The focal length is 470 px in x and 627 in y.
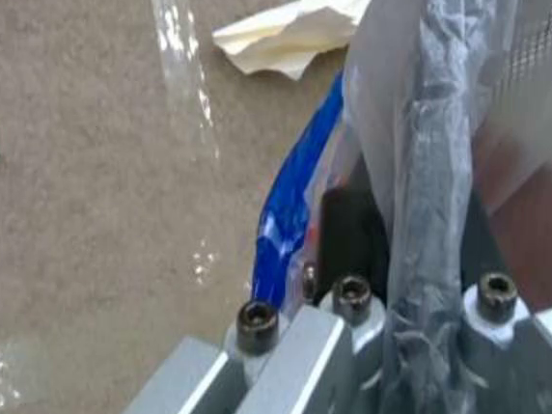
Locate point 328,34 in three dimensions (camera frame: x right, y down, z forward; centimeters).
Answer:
(6.1, -14.9, 53.0)

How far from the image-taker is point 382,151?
109mm

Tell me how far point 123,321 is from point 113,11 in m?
0.258

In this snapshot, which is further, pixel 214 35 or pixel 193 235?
pixel 214 35

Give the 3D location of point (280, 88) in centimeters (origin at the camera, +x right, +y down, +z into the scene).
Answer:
(0.7, -10.5, 55.4)

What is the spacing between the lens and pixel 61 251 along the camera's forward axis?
0.444 m

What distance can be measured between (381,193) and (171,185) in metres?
0.398

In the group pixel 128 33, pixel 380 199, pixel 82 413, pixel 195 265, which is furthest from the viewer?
pixel 128 33

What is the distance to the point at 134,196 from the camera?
474 mm

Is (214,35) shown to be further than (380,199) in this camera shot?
Yes

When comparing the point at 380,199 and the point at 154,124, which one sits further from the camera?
the point at 154,124

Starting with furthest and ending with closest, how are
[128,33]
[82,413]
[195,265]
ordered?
[128,33], [195,265], [82,413]

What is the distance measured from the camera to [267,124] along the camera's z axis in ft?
1.751

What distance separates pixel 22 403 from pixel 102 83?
0.766ft

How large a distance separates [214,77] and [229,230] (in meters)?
0.138

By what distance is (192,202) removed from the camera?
48.4 centimetres

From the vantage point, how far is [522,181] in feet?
0.596

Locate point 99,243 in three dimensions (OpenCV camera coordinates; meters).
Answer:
(-0.155, 0.024, 0.452)

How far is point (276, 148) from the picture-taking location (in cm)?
52.5

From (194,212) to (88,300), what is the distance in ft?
0.356

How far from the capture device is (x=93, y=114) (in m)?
0.492

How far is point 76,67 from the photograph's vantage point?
19.87 inches

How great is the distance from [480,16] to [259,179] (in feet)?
1.360
